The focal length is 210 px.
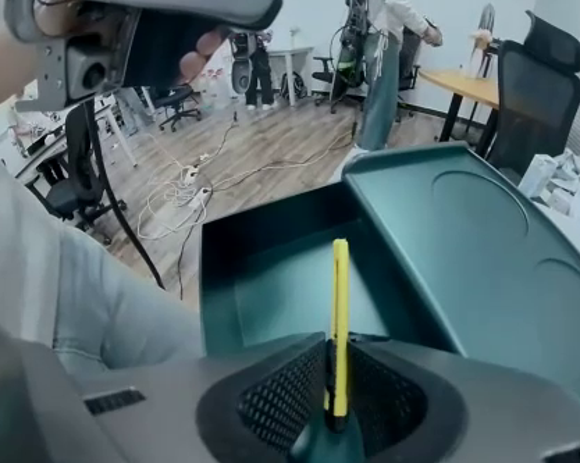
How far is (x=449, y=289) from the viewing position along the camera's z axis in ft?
0.29

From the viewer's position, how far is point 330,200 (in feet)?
0.59

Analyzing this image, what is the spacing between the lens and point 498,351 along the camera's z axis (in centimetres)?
6.3

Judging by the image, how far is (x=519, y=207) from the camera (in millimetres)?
107

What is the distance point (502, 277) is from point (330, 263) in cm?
13.5

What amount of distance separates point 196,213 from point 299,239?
151.9 centimetres

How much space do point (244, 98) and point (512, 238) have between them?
3.97 metres

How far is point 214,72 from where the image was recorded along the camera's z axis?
10.216 ft

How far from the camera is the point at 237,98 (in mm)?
3302

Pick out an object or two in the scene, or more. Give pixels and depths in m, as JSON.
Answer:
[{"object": "lid", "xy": [501, 273], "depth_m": 0.085}, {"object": "knife", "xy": [338, 309], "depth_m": 0.112}]

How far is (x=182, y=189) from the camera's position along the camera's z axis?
177.9 centimetres

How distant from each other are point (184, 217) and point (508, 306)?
173.2 cm

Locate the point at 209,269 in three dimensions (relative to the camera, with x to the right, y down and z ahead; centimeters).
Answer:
(-5.8, 2.7, 15.0)

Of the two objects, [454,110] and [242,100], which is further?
[242,100]

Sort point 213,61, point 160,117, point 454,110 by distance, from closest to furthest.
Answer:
point 454,110 < point 213,61 < point 160,117

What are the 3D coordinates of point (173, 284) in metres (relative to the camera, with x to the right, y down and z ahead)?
(-0.695, 0.307, 1.188)

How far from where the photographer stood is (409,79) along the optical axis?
1885 mm

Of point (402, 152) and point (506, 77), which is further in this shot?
point (506, 77)
